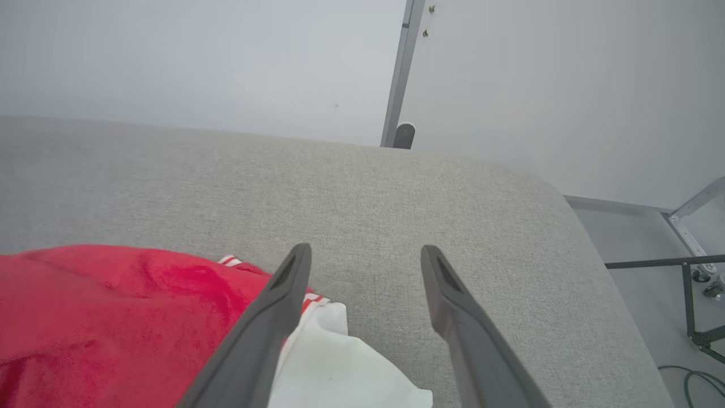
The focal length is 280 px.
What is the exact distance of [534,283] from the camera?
27.7 cm

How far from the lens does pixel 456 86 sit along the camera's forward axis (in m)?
0.585

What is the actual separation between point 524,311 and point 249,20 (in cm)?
53.1

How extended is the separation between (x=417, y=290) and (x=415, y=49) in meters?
0.463

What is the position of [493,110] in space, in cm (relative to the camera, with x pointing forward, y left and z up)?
(62.3, -29.6, 21.0)

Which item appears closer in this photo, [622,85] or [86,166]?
[86,166]

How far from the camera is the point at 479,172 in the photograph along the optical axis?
395 mm

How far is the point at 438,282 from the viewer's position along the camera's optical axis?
0.295ft

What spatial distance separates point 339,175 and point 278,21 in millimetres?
285

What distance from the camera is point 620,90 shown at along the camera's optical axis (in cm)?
58.0

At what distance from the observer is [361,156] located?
37.5 centimetres

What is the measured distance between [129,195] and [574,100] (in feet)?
2.633

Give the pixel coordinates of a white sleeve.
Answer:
(339, 362)

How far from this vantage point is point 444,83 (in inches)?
22.82

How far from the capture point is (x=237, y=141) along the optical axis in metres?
0.369

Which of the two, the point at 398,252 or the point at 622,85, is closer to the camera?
the point at 398,252

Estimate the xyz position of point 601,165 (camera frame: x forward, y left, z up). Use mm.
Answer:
(733, -642, 103)

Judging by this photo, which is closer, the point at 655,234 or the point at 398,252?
the point at 398,252
